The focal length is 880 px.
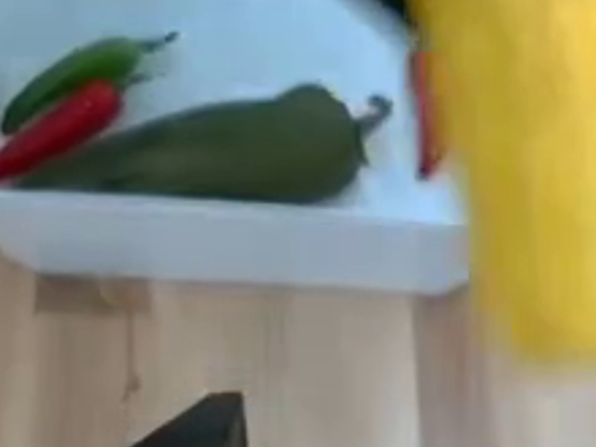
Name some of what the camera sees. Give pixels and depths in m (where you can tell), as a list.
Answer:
- small green chili [82, 63]: 0.323 m
- cob [543, 93]: 0.130 m
- dark green pepper [218, 147]: 0.291 m
- white bin [182, 93]
- red chili [47, 128]: 0.311 m

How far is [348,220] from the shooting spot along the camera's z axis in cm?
24.1

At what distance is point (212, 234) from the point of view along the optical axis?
256 millimetres

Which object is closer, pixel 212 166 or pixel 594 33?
pixel 594 33

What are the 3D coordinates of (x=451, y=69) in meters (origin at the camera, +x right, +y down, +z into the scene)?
(0.024, -0.024, 0.138)

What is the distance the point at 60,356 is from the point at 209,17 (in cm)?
14.3

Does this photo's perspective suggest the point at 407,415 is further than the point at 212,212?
Yes

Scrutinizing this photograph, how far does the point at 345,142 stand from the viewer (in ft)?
0.99

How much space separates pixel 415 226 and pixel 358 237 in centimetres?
2.0

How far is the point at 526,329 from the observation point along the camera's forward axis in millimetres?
139

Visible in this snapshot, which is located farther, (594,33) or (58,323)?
(58,323)

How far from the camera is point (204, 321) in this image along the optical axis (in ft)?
1.01

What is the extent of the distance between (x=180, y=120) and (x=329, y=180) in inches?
2.10

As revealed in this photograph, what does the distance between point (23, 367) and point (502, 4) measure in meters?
0.22

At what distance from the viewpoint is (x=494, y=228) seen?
0.14 meters

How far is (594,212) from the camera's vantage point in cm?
13.2

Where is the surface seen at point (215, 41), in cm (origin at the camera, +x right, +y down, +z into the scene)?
(-3.1, -6.9, 34.7)

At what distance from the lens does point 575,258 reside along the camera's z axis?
0.13 m
